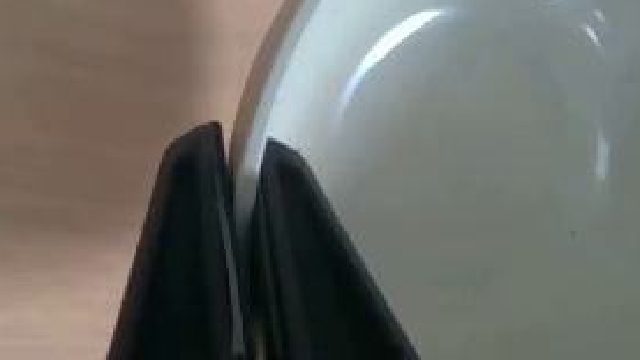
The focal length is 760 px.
[request] Guess how far the surface at (523, 278) is from the lens. Report lengths in millimetres. Don't use digits.
[reply] one hundred sixty-seven millimetres
[request] What's the distance to the surface at (578, 225) from the camera position (millimetres)? Don't use digits.
[reply] one hundred seventy millimetres
[request] In this picture, how far from the camera is the surface at (100, 3) (millimetres)? Don't use digits.
[reply] one hundred seventy-three millimetres
[request] Distance between the surface at (578, 225) and the surface at (70, 135) please
Report lengths in millimetres. Don't use digits.
[reply] one hundred eleven millimetres
[request] From this vantage point, how far off is the surface at (511, 130) (millimetres)? Don't use digits.
[reply] one hundred sixty-four millimetres
[request] Find the distance between the surface at (68, 102) and the camera. Report lengths in millimetres. Don't use digits.
[reply] one hundred fifty-nine millimetres
[request] distance from camera to the surface at (70, 135) (millimetres)? Don't use digits.
[reply] one hundred fifty-nine millimetres
